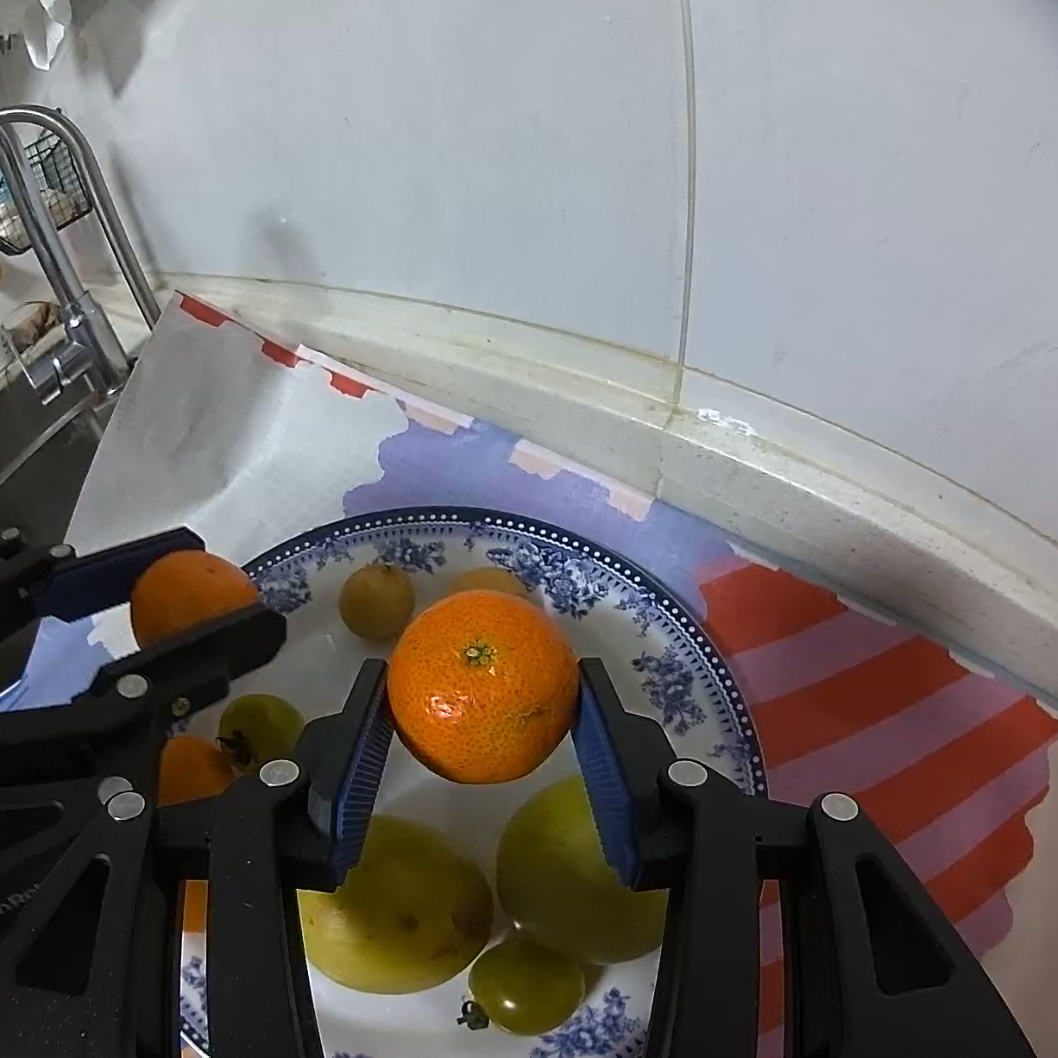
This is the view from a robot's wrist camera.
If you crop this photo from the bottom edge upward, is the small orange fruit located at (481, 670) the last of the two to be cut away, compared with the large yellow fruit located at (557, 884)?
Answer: yes
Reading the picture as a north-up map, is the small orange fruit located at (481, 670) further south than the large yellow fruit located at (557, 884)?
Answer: no
